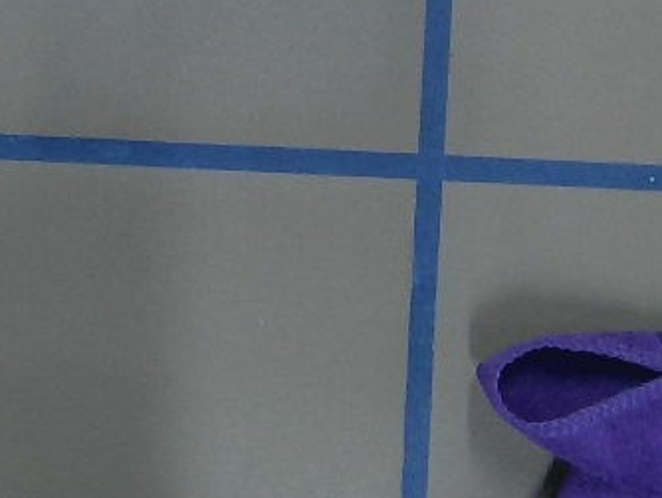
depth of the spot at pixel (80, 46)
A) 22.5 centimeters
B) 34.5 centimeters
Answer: B
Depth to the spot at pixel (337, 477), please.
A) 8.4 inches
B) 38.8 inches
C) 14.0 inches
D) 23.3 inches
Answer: C
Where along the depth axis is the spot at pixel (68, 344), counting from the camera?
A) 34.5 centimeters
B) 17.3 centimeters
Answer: A
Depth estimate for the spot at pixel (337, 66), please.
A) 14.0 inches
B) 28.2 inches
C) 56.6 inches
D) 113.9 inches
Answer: A
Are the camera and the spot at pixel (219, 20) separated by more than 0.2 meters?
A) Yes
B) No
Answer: A
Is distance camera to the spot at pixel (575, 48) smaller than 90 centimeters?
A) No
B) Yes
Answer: B
